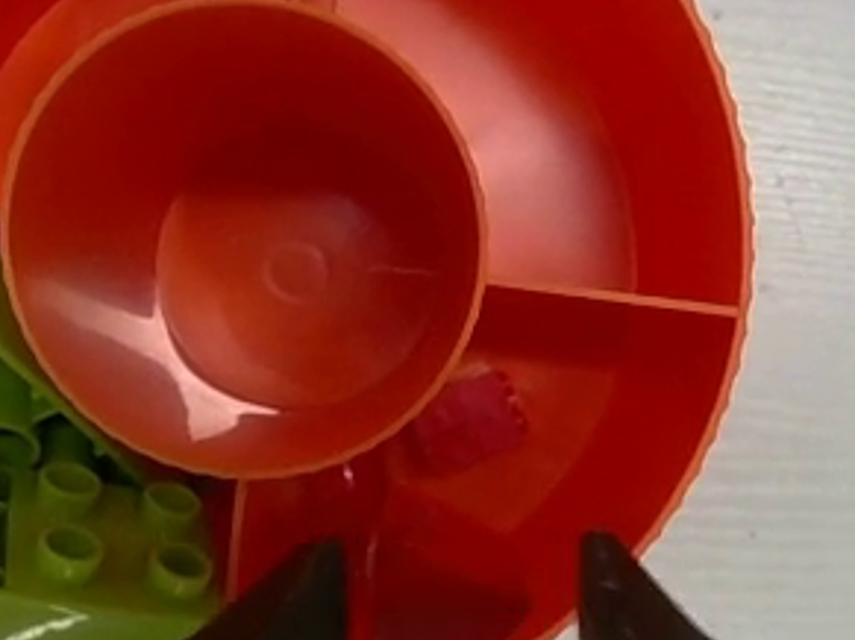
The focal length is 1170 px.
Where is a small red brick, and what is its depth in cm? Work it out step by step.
Position in the image: (474, 418)
Edge pixels: (404, 453), (519, 395)
Size in the image = √((519 - 404)² + (453 - 395)²) = 129 px
Physical size ≈ 2.6 cm
Distance = focal length × physical size / size in the image = 1170 × 2.6 / 129 = 23.6 cm
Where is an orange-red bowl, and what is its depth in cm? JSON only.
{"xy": [688, 110], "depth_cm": 18.8}
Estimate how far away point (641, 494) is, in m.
0.193
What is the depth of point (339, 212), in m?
0.231
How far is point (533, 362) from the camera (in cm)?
23.8
